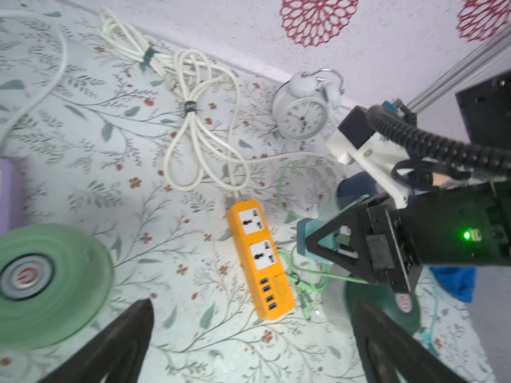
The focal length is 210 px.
In the direction the gripper is pointing, how far off is the orange power strip at column 263, row 267? I need it in inches.
6.4 in
Am I to the right of the purple power strip at column 3, row 190, meaning I should slide left?
yes
How far does the hand need to go straight ahead to be even with the purple power strip at column 3, row 190? I need it in inches.
5.6 in
Q: lateral offset of the orange power strip at column 263, row 267 from the end effector's fingertips. I need it in inches.
right 0.3 in
